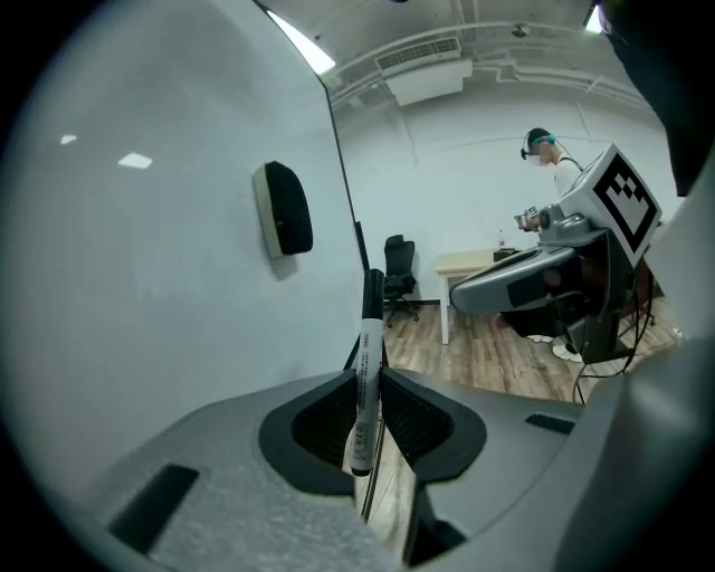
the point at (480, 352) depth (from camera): 124.3 cm.
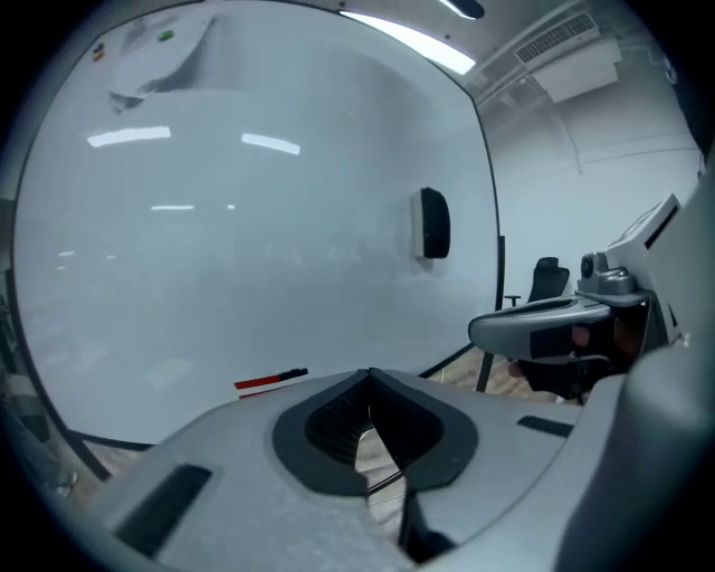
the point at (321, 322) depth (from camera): 21.4 cm.
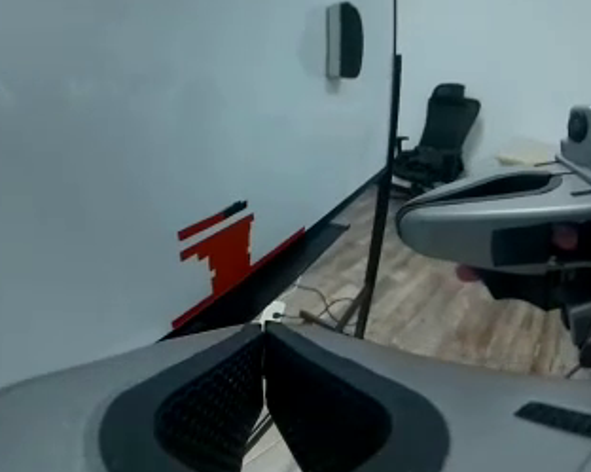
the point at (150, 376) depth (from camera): 7.0 cm.
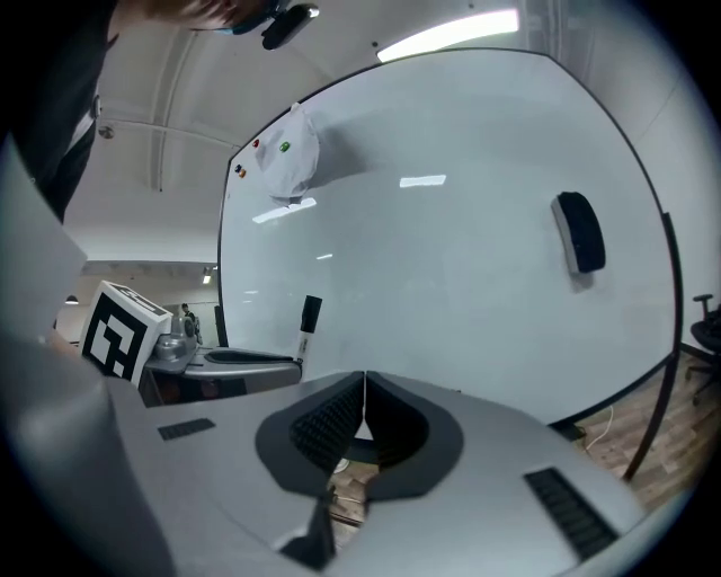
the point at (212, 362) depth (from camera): 11.2 cm.
